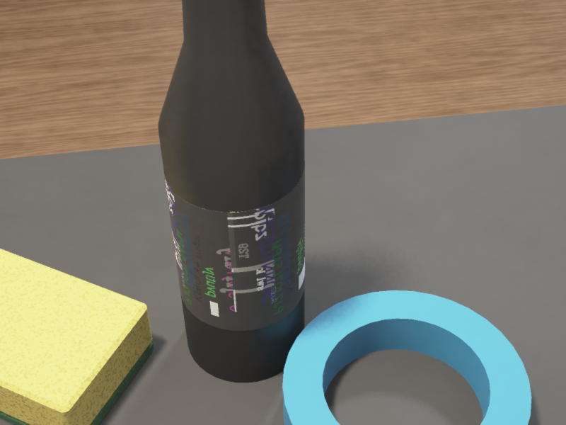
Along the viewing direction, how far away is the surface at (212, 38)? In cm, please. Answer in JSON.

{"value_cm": 34.0}

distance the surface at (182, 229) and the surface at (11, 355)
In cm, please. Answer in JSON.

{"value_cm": 10.5}

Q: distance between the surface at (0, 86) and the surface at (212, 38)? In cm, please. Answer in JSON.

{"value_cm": 187.8}

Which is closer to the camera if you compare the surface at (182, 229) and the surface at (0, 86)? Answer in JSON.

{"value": "surface at (182, 229)"}

